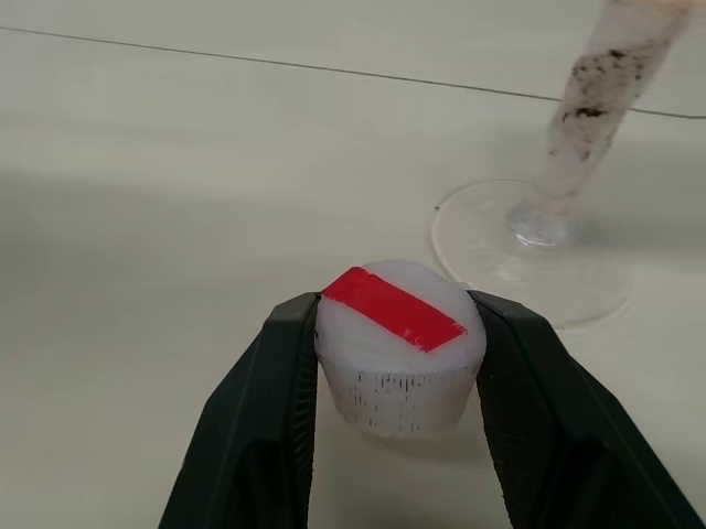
whether pixel column 620, row 259 is farther from the viewer than the white cap at column 399, row 352
Reply YES or NO.
YES
whether pixel column 458, row 412 is farther from the viewer than pixel column 552, row 413
Reply YES or NO.
YES
whether pixel column 457, row 256 is farther from the viewer than pixel column 599, row 117
Reply YES or NO.
YES
whether pixel column 575, row 136 is farther from the viewer than pixel column 503, row 338
Reply YES or NO.
YES
Based on this photo, what's the distance between pixel column 503, row 338 and the white cap at column 399, row 352? No need to be exact. Say it as you would aloud.
two centimetres
